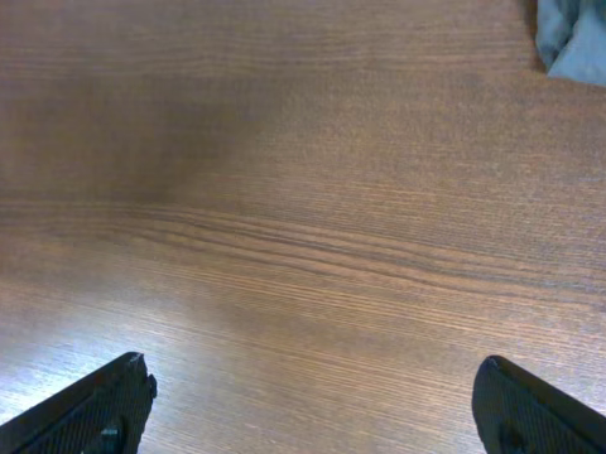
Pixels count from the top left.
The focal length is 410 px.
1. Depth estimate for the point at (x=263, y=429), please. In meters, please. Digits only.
0.328
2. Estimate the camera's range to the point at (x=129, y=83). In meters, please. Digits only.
0.417
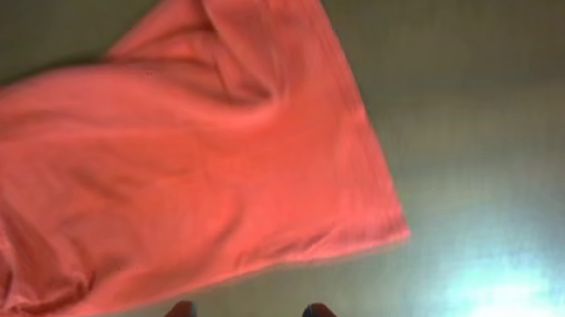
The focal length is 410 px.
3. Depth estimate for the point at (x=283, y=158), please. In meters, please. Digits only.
0.409
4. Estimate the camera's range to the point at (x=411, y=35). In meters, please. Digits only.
0.397
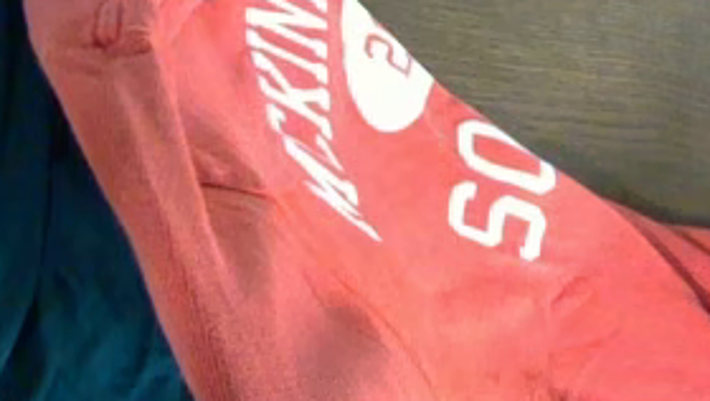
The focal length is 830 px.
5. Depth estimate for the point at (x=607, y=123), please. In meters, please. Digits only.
0.471
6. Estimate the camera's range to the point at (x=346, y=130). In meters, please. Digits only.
0.376
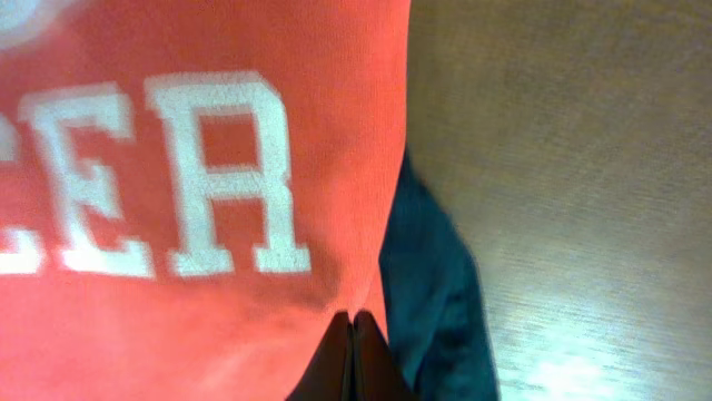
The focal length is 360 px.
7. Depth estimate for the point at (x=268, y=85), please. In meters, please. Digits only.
0.093
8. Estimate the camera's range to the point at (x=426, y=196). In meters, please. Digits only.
0.120
